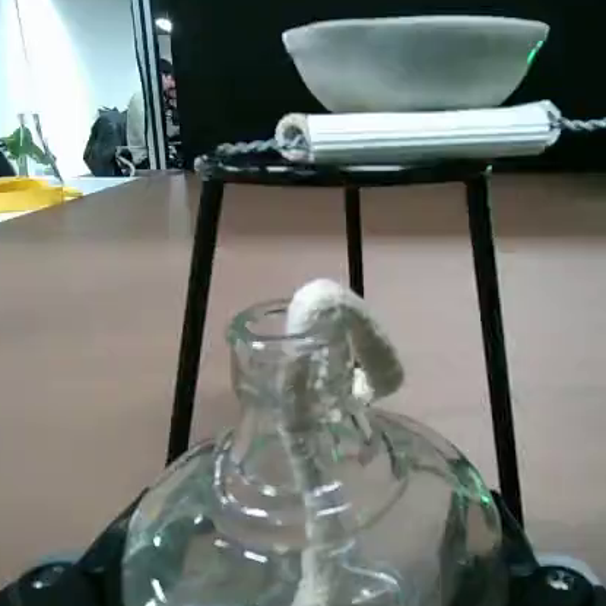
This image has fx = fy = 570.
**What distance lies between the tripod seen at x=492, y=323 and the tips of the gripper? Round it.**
3in

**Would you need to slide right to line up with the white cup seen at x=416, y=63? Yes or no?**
yes

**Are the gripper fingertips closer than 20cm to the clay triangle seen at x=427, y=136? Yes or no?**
yes

